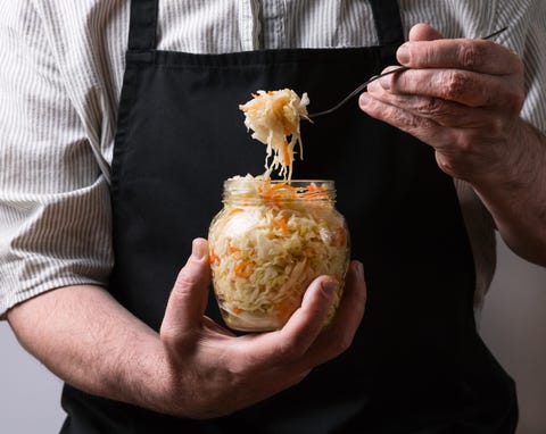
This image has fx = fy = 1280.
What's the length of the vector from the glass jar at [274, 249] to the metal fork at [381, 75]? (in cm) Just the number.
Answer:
14
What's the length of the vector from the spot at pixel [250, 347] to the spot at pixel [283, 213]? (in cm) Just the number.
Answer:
9
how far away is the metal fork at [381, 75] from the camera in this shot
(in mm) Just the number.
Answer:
853
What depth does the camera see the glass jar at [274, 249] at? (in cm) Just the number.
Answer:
81
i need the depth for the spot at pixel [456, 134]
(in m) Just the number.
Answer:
0.89
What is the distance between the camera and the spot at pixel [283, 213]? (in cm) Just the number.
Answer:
82
